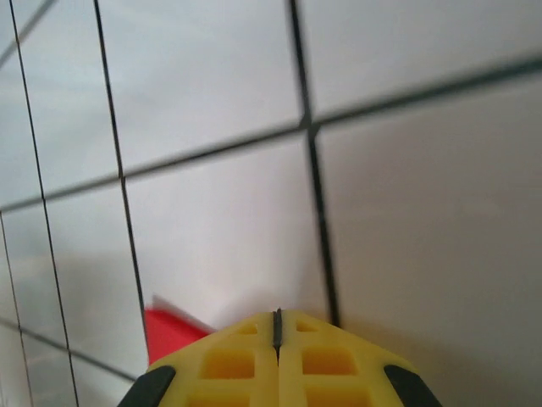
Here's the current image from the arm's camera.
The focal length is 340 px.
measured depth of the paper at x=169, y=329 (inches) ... 5
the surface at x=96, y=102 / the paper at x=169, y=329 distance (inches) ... 4
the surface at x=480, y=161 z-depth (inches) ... 3
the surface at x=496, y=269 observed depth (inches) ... 3
